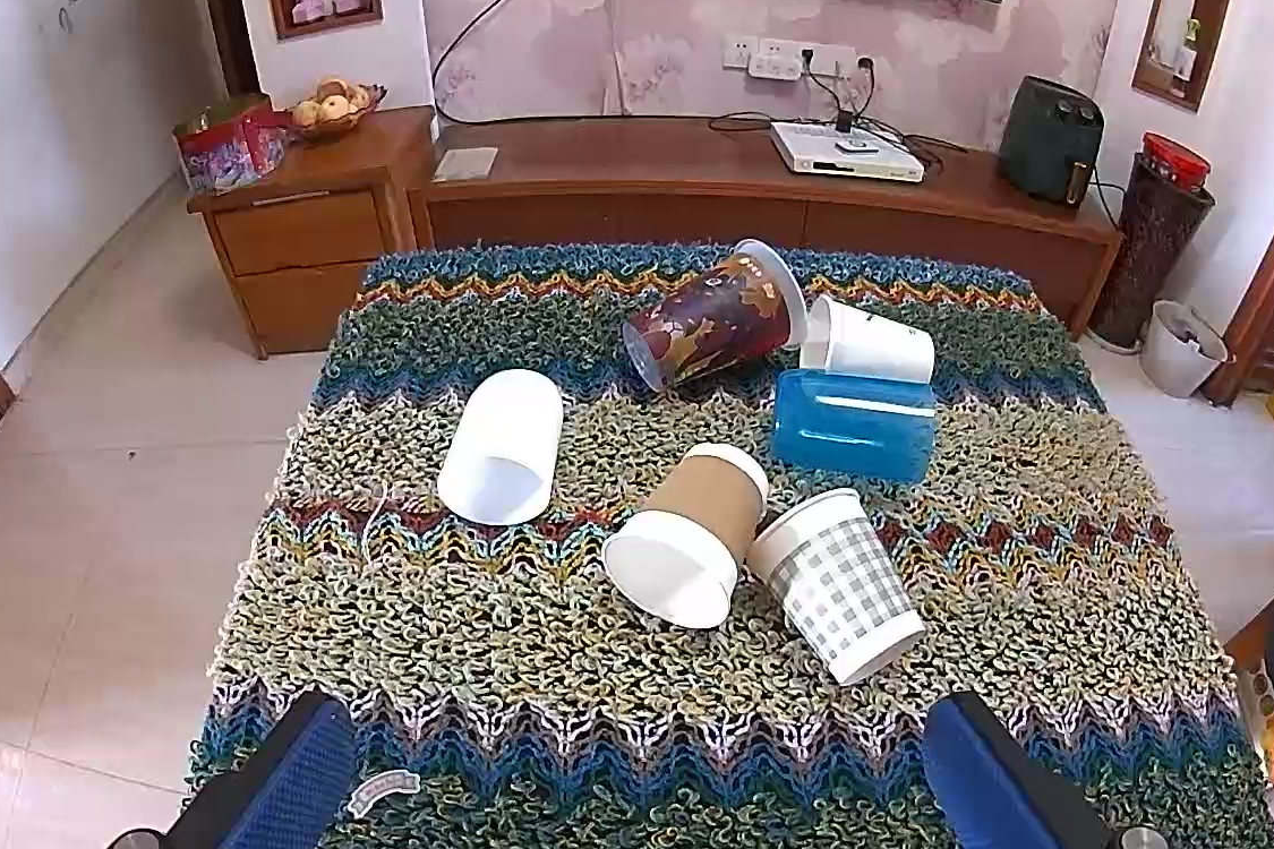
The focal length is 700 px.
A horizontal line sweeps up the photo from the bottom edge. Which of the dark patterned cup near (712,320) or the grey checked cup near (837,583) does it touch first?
the grey checked cup
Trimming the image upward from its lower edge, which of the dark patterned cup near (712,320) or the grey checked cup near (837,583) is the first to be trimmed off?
the grey checked cup
